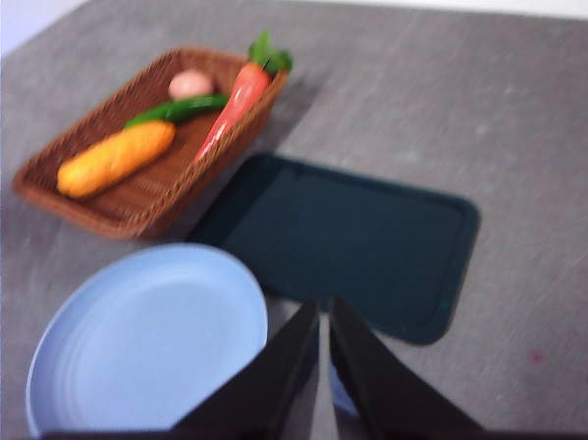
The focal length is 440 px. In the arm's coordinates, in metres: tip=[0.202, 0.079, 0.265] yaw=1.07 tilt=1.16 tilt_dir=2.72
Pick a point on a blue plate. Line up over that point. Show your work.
Blue plate: pixel (148, 338)
Spot straight below the gripper: below the picture
Offset right in the picture ~ -0.194 m
Offset up in the picture ~ 0.126 m
Picture right, in the arm's axes = (cos(yaw), sin(yaw)) = (cos(1.07), sin(1.07)) = (0.480, 0.877)
Picture up, in the arm's axes = (-sin(yaw), cos(yaw)) = (-0.877, 0.480)
Move = offset right * picture right + offset up * picture up = -0.194 * (0.480, 0.877) + 0.126 * (-0.877, 0.480) = (-0.204, -0.110) m
New position = tip + move = (0.202, 0.079) + (-0.204, -0.110) = (-0.002, -0.031) m
Length of the move = sqrt((-0.204)**2 + (-0.110)**2) = 0.232 m
Lined up already (within 0.02 m)? 0.232 >= 0.02, so no
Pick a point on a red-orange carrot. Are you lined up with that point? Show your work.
Red-orange carrot: pixel (229, 118)
Spot straight below the gripper: below the picture
Offset right in the picture ~ -0.135 m
Offset up in the picture ~ 0.357 m
Picture right, in the arm's axes = (cos(yaw), sin(yaw)) = (cos(1.07), sin(1.07)) = (0.480, 0.877)
Picture up, in the arm's axes = (-sin(yaw), cos(yaw)) = (-0.877, 0.480)
Move = offset right * picture right + offset up * picture up = -0.135 * (0.480, 0.877) + 0.357 * (-0.877, 0.480) = (-0.378, 0.053) m
New position = tip + move = (0.202, 0.079) + (-0.378, 0.053) = (-0.176, 0.132) m
Length of the move = sqrt((-0.378)**2 + 0.053**2) = 0.382 m
Lined up (within 0.02 m)? 0.382 >= 0.02, so no
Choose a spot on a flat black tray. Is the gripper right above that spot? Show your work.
Flat black tray: pixel (345, 244)
Spot straight below the gripper: below the picture
Offset right in the picture ~ -0.016 m
Offset up in the picture ~ 0.207 m
Picture right, in the arm's axes = (cos(yaw), sin(yaw)) = (cos(1.07), sin(1.07)) = (0.480, 0.877)
Picture up, in the arm's axes = (-sin(yaw), cos(yaw)) = (-0.877, 0.480)
Move = offset right * picture right + offset up * picture up = -0.016 * (0.480, 0.877) + 0.207 * (-0.877, 0.480) = (-0.189, 0.085) m
New position = tip + move = (0.202, 0.079) + (-0.189, 0.085) = (0.013, 0.164) m
Length of the move = sqrt((-0.189)**2 + 0.085**2) = 0.207 m
Lined up (within 0.02 m)? 0.207 >= 0.02, so no
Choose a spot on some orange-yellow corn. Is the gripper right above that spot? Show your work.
Orange-yellow corn: pixel (115, 157)
Spot straight below the gripper: below the picture
Offset right in the picture ~ -0.264 m
Offset up in the picture ~ 0.323 m
Picture right, in the arm's axes = (cos(yaw), sin(yaw)) = (cos(1.07), sin(1.07)) = (0.480, 0.877)
Picture up, in the arm's axes = (-sin(yaw), cos(yaw)) = (-0.877, 0.480)
Move = offset right * picture right + offset up * picture up = -0.264 * (0.480, 0.877) + 0.323 * (-0.877, 0.480) = (-0.410, -0.076) m
New position = tip + move = (0.202, 0.079) + (-0.410, -0.076) = (-0.208, 0.003) m
Length of the move = sqrt((-0.410)**2 + (-0.076)**2) = 0.417 m
Lined up (within 0.02 m)? 0.417 >= 0.02, so no
